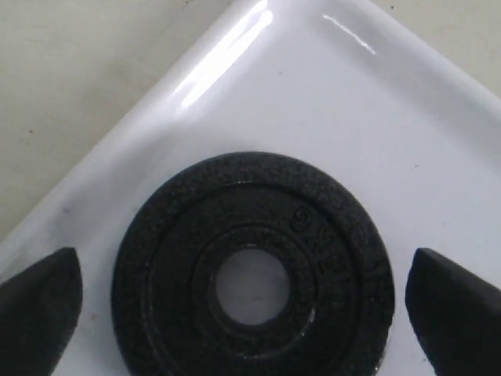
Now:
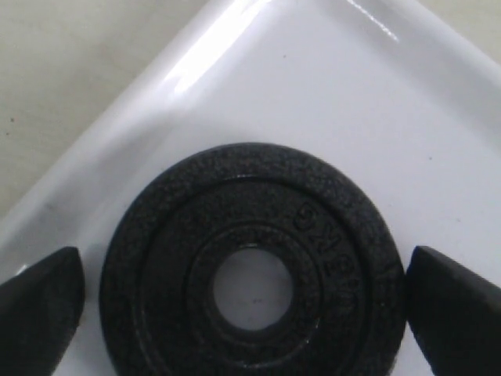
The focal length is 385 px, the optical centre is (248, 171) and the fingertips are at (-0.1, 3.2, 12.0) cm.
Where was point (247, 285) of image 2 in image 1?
[246, 283]
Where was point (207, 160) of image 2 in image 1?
[210, 167]
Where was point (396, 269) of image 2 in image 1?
[384, 267]
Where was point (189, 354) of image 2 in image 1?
[194, 346]
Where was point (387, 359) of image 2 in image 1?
[378, 350]
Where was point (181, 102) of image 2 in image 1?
[186, 115]
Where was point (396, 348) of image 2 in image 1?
[385, 339]
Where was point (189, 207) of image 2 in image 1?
[194, 211]
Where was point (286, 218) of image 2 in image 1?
[283, 221]
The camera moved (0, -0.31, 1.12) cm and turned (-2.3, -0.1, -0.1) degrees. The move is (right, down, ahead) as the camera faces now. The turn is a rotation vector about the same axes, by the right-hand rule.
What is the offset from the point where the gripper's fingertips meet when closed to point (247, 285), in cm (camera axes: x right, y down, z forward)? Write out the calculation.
Same point in image 1: (246, 283)
Lens distortion: small
Corrected for the turn = (246, 283) rotated by (2.3, 0.1, 0.1) degrees = (247, 266)
Parallax in y = 266 - 285 = -19 px
Pixels from centre = 266 - 171 = 95 px
Depth = (focal length * move down - pixels from centre * move ahead) / parallax = (385 * (-0.31) - 95 * 1.12) / (-19) = (-119.35 - 106.4) / (-19) = -225.75 / (-19) = 11.9 cm
Right of the camera = (x - centre x) * depth / focal length = (247 - 248) * 11.9 / 385 = 0.0 cm
Down from the camera = (y - centre y) * depth / focal length = (285 - 171) * 11.9 / 385 = 3.5 cm
From the fingertips = (right, down, depth) - fingertips = (0.0, 3.5, 11.9) - (-0.1, 3.2, 12.0) = (0.1, 0.3, -0.1) cm
Between the fingers? yes
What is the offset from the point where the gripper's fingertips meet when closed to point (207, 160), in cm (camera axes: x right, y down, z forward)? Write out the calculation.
Same point in image 1: (210, 167)
Lens distortion: small
Corrected for the turn = (210, 167) rotated by (2.3, 0.1, 0.1) degrees = (211, 151)
Parallax in y = 151 - 160 = -9 px, too small to triangulate
Depth ≈ 11.4 cm
Right of the camera = (x - centre x) * depth / focal length = (207 - 248) * 11.4 / 385 = -1.2 cm
Down from the camera = (y - centre y) * depth / focal length = (160 - 171) * 11.4 / 385 = -0.3 cm
From the fingertips = (right, down, depth) - fingertips = (-1.2, -0.3, 11.4) - (-0.1, 3.2, 12.0) = (-1.1, -3.5, -0.6) cm
Between the fingers? no
